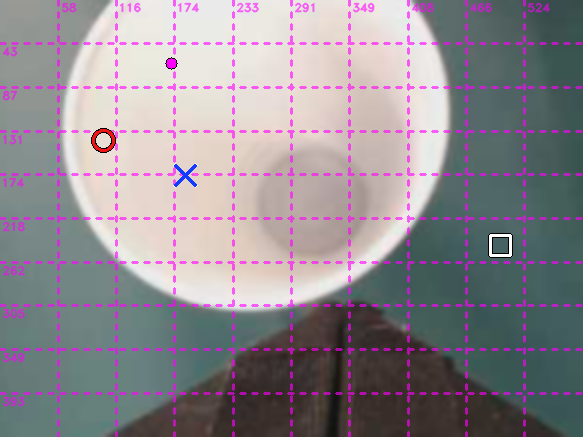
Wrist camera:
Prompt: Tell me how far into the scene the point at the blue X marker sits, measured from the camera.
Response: 30.6 centimetres

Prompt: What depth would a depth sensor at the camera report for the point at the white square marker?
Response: 32.0 centimetres

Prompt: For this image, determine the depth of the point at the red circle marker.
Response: 27.7 centimetres

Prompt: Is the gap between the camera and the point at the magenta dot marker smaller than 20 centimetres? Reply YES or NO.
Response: NO

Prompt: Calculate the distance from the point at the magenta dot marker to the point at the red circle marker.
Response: 2.5 centimetres

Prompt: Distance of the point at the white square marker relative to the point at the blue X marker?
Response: 8.1 centimetres

